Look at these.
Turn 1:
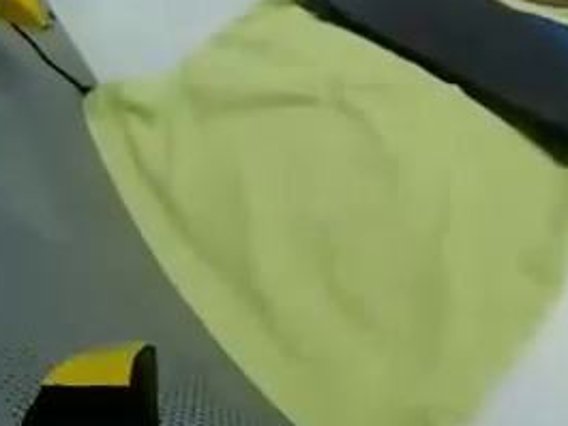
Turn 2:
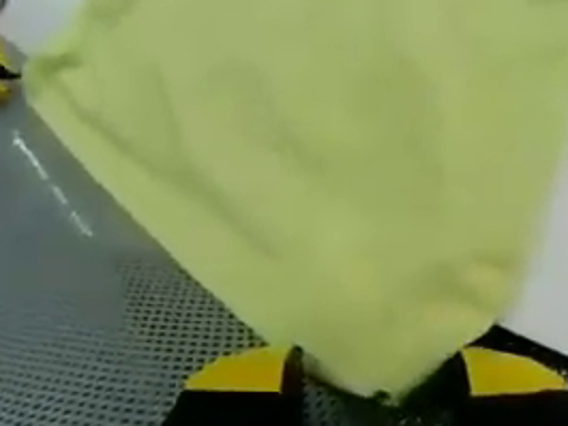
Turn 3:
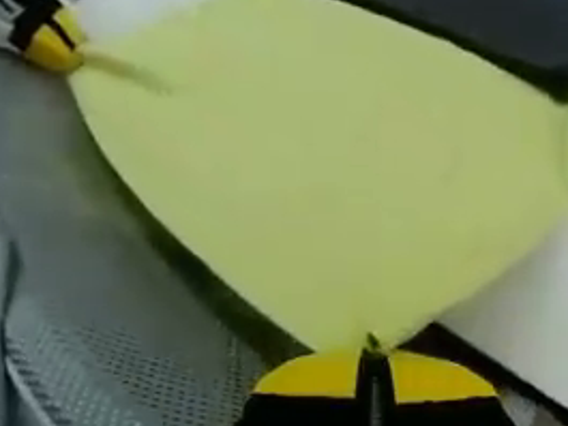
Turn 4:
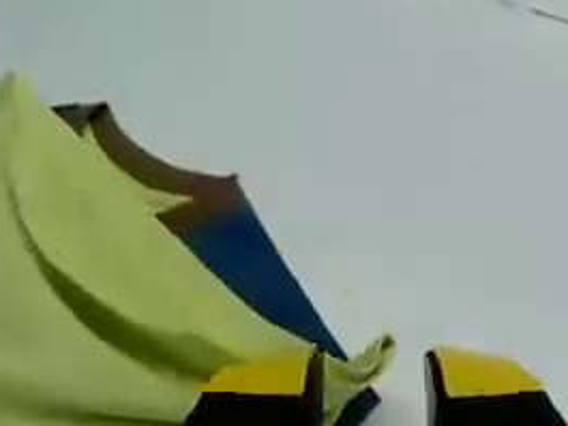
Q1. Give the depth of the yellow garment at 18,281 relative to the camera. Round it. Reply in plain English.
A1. Somewhere near 20 cm.

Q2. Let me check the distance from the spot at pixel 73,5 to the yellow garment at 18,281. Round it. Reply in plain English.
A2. Close to 37 cm.

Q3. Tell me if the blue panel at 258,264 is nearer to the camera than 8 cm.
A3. no

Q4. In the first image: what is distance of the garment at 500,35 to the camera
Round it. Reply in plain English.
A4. That's 31 cm.

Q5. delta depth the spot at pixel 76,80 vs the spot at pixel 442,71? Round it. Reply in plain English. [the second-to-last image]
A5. By about 7 cm.

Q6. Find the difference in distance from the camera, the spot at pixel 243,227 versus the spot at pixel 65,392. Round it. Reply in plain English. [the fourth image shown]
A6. About 4 cm further away.

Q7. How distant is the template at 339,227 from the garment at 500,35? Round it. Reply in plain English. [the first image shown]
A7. The distance is about 21 cm.

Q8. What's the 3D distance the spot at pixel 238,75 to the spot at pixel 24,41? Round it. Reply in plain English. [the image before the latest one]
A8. It comes to 18 cm.

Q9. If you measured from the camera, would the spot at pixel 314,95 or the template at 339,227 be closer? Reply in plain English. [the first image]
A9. I'd say the template at 339,227.

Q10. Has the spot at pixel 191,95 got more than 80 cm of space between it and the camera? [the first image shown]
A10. no

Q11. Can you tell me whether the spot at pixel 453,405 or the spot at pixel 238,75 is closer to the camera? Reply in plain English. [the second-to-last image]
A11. the spot at pixel 453,405

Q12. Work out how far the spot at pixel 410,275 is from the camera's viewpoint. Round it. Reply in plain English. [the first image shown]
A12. It's about 24 cm away.

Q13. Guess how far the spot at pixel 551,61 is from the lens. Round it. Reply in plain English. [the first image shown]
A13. The spot at pixel 551,61 sits about 28 cm away.

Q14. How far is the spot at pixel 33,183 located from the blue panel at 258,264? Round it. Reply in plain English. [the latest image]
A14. Just about 16 cm.

